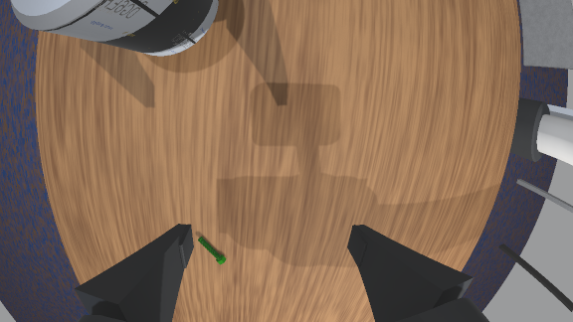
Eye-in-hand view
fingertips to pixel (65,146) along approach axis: 7 cm
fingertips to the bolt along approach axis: 6 cm
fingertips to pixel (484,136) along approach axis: 8 cm
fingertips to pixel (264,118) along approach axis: 7 cm
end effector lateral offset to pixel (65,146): Left 18 cm
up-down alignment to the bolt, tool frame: Down 6 cm
